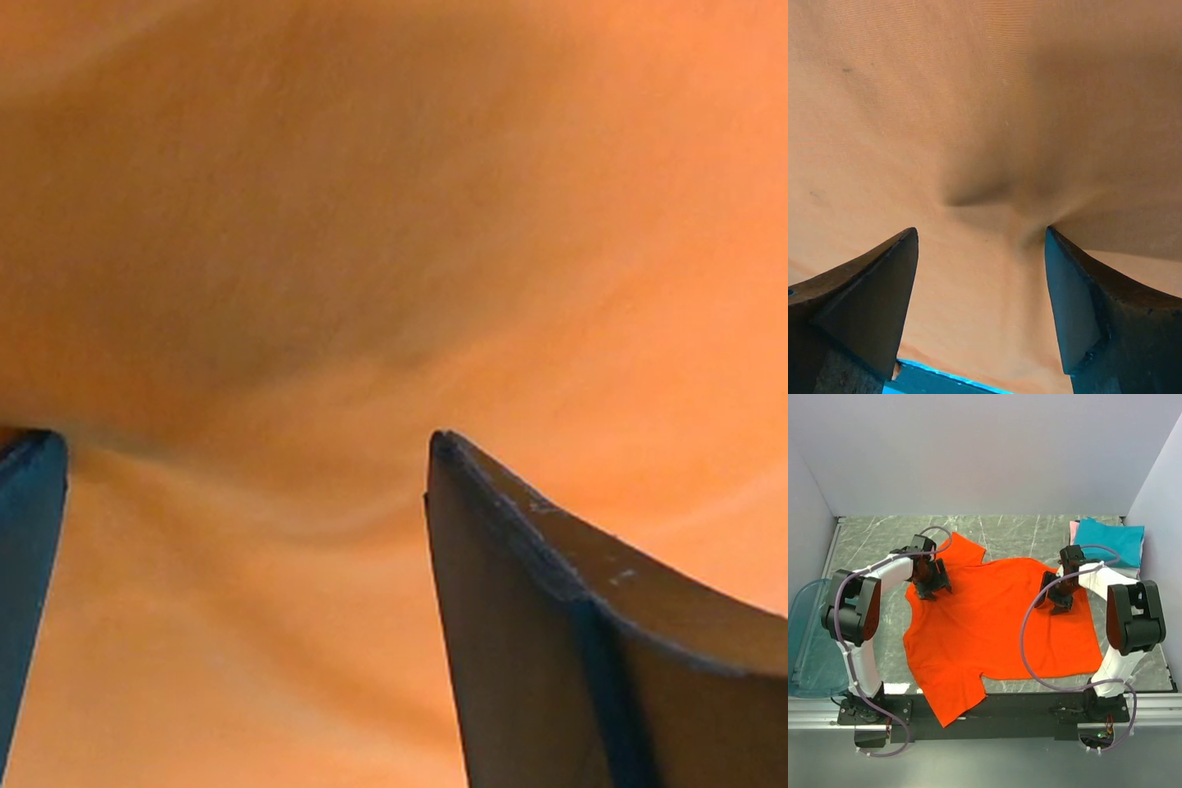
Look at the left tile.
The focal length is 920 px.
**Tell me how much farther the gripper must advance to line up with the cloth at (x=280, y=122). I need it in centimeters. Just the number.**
2.4

